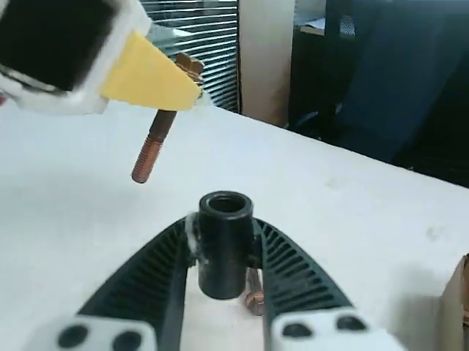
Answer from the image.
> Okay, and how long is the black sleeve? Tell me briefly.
The estimated length of the black sleeve is 1.6 inches.
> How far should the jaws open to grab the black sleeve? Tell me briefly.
The black sleeve has a width of 1.0 inches.
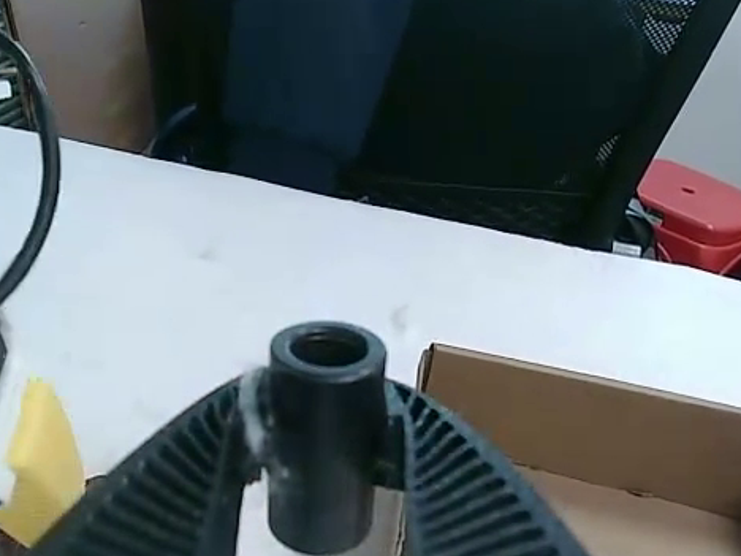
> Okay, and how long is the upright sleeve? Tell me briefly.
The estimated length of the upright sleeve is 1.6 inches.
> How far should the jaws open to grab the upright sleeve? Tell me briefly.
The upright sleeve has a width of 0.9 inches.
